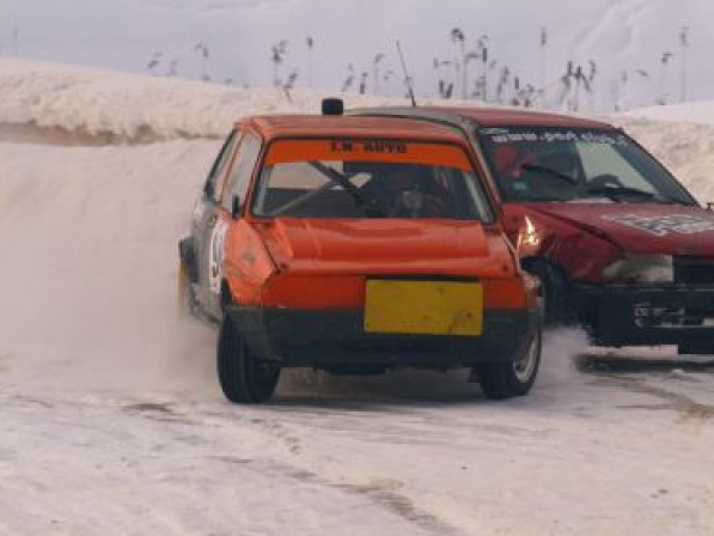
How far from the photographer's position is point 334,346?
58.1 ft

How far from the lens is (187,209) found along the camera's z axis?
40713 millimetres

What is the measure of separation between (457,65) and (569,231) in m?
40.6

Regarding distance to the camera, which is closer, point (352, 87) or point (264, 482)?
point (264, 482)

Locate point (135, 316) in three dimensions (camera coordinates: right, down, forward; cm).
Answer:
(-142, 31, 2429)

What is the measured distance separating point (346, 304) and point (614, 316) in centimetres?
411

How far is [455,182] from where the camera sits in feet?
66.8

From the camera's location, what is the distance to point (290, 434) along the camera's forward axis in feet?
53.1

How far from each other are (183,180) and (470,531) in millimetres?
31312

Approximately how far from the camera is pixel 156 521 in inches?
497

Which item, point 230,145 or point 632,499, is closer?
point 632,499

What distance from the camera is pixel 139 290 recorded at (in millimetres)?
26396

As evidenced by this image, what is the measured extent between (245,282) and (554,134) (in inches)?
264

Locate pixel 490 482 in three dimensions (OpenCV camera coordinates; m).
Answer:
(0.50, 0.80, 14.14)

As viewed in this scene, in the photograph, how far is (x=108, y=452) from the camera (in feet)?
49.6

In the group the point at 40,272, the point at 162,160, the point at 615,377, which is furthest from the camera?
the point at 162,160

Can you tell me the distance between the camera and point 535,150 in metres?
24.1

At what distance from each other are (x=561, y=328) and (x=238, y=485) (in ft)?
26.6

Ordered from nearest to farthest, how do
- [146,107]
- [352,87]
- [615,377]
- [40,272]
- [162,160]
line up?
[615,377]
[40,272]
[162,160]
[146,107]
[352,87]

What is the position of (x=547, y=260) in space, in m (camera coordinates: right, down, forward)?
(1.11, -0.05, 22.02)

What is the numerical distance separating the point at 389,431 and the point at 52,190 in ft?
94.7

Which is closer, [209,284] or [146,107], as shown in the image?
[209,284]

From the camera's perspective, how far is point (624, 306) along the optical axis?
70.3 feet
